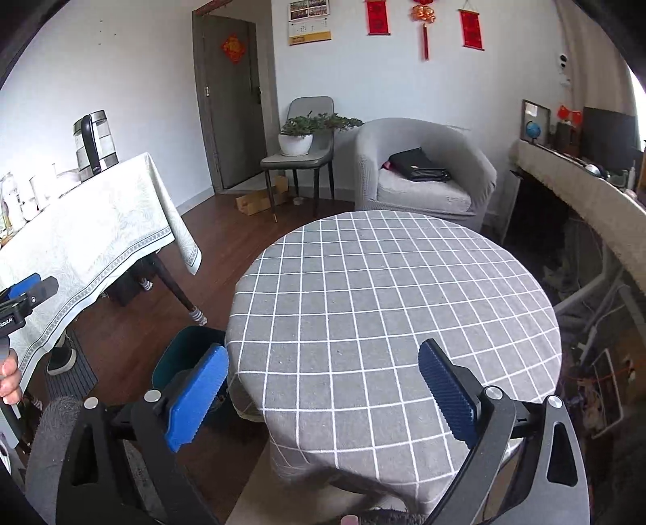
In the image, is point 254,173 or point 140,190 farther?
point 254,173

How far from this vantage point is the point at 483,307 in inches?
11.17

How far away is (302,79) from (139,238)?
158.4cm

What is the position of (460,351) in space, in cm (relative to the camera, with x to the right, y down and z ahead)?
(15.6, 8.9, 23.8)

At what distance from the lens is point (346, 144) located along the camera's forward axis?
1.592m

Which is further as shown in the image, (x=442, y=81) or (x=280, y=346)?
(x=442, y=81)

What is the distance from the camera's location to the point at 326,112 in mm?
1429

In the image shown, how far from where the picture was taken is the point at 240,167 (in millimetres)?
2498

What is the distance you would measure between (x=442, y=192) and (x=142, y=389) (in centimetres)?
156.9

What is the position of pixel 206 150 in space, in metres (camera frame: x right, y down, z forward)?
(-1.154, -1.214, 2.074)

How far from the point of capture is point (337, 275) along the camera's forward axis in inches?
13.97

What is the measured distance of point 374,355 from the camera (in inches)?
9.77

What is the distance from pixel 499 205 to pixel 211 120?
2607 millimetres

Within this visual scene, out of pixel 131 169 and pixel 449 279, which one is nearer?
pixel 449 279

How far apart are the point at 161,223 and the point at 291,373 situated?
0.628m

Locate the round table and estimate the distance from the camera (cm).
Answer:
(387, 303), 30.6 cm

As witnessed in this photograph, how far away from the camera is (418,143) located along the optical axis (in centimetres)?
133.5

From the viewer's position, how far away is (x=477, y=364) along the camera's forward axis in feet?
0.721
